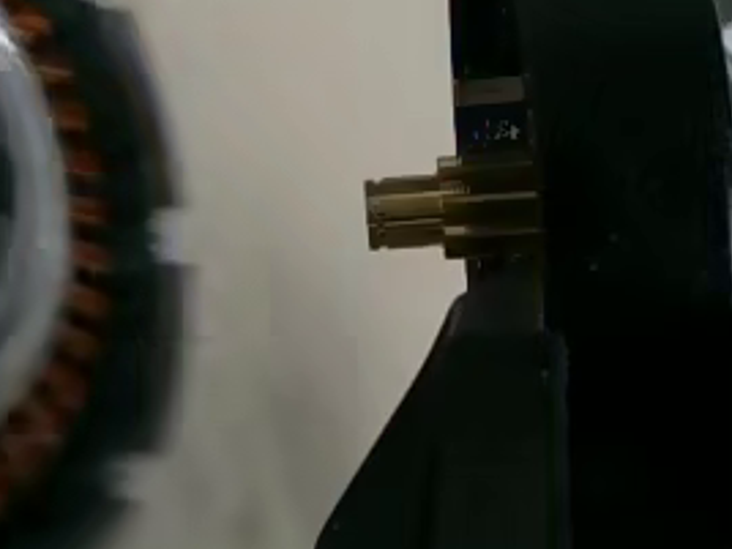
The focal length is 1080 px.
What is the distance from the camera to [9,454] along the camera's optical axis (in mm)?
121

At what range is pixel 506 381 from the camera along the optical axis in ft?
0.235

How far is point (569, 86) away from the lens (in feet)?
0.261

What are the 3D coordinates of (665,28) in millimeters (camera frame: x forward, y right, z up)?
(79, 23, 19)

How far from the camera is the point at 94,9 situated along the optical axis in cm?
15.0

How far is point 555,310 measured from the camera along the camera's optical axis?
77 millimetres

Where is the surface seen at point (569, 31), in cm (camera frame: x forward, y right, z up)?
(8.1, 1.6, 1.9)

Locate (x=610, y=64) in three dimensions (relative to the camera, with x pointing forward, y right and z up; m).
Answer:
(0.080, 0.019, 0.016)

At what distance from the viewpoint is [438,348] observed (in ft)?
0.257

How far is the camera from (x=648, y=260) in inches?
2.97

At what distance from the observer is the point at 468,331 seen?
78mm

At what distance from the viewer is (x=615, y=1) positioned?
0.081m
